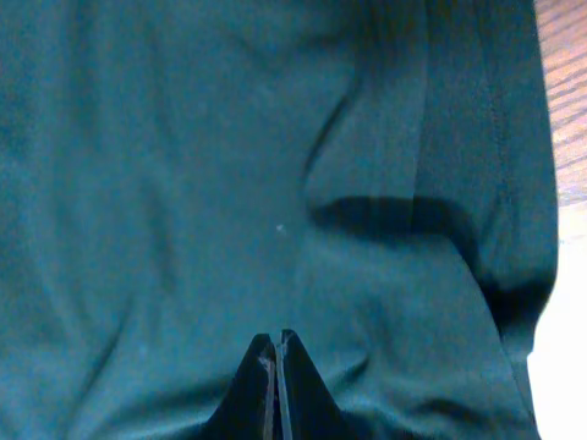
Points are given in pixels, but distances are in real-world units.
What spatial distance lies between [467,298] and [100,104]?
211 millimetres

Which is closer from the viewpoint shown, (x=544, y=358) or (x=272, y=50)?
(x=272, y=50)

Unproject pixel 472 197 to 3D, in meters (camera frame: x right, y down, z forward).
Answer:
(0.078, -0.010, 0.178)

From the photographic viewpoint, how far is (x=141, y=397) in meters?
0.277

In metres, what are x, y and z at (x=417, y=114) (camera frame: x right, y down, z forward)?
(0.052, -0.045, 0.171)

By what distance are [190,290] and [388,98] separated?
0.152 m

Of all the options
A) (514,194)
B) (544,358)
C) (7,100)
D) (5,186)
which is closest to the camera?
(514,194)

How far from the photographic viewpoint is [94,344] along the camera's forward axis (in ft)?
0.895

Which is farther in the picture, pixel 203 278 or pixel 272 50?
pixel 203 278

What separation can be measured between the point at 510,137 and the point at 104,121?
196 mm

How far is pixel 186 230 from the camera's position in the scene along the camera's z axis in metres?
0.220

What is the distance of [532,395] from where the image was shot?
0.206 metres

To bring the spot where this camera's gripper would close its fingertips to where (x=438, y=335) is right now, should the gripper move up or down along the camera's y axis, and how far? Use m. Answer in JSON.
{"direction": "down", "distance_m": 0.024}

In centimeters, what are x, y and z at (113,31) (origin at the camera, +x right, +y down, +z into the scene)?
(-8.9, -9.3, 18.9)

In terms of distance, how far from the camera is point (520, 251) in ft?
0.595

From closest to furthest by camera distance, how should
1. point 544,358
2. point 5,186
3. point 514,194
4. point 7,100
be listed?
point 514,194 < point 544,358 < point 7,100 < point 5,186

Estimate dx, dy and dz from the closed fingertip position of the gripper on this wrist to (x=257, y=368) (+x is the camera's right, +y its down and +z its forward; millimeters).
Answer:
(-2, -6, -19)

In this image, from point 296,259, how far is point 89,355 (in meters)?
0.180

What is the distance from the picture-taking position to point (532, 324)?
19.2 centimetres

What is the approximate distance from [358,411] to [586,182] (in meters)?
0.162

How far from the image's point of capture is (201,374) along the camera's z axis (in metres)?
0.254

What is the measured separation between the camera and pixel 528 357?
199 millimetres

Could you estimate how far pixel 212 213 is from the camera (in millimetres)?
212

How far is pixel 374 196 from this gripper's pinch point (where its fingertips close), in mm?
112

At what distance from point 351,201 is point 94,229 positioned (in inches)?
6.18

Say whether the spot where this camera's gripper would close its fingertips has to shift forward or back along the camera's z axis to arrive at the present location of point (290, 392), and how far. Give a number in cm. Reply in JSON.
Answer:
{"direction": "back", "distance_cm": 2.7}
